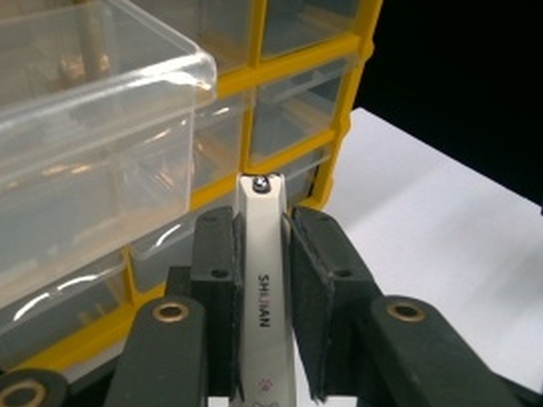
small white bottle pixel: Not in frame
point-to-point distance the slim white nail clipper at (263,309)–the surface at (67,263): 4.7 in
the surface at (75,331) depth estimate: 13.5 in
